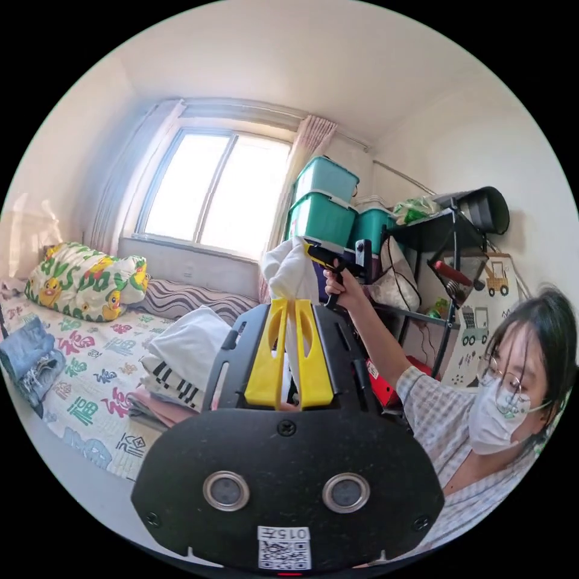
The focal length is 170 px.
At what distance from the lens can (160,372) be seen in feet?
0.971

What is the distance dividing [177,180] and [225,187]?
2.034 feet

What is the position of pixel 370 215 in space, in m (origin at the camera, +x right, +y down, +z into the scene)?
(0.553, -0.560, 1.026)

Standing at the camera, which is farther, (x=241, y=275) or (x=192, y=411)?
(x=241, y=275)

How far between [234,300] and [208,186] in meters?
1.324

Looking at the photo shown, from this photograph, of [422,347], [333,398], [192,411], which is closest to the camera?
[333,398]

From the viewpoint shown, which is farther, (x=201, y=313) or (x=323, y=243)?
(x=323, y=243)

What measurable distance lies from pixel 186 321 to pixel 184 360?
135 millimetres

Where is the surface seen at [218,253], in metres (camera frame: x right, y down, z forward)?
(-0.658, -0.379, 1.421)

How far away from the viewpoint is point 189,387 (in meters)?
0.315

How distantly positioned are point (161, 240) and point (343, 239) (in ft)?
5.223

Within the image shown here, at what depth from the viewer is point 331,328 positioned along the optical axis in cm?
9.4

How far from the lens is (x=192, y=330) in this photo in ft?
1.340

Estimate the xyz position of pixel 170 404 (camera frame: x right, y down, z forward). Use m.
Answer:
(-0.330, 0.298, 0.334)

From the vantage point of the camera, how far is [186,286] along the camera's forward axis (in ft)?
4.080

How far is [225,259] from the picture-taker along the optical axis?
1441mm

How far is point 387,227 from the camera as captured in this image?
982 millimetres

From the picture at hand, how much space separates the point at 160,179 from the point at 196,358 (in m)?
2.172

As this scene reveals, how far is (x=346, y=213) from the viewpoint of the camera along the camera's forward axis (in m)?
1.042

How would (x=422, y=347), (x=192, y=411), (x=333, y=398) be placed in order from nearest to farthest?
1. (x=333, y=398)
2. (x=192, y=411)
3. (x=422, y=347)

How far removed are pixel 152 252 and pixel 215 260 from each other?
65.4cm

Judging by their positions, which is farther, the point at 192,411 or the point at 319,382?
the point at 192,411

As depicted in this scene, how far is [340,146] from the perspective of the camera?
1632 millimetres
